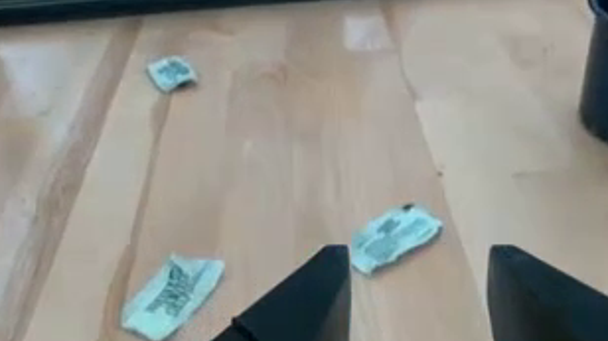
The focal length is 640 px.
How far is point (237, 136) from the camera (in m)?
0.457
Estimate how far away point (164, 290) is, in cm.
33.9
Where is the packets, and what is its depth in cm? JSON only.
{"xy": [172, 292], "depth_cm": 33.8}
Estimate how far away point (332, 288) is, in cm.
8.5
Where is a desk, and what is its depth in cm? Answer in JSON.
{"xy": [310, 117], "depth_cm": 47.5}
